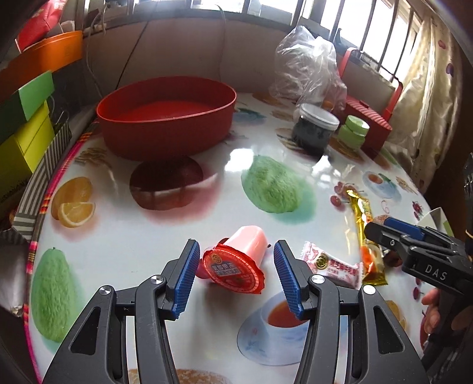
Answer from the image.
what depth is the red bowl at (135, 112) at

10.6 inches

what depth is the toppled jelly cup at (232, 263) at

4.2 inches

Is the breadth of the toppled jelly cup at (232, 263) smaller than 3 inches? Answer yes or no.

yes

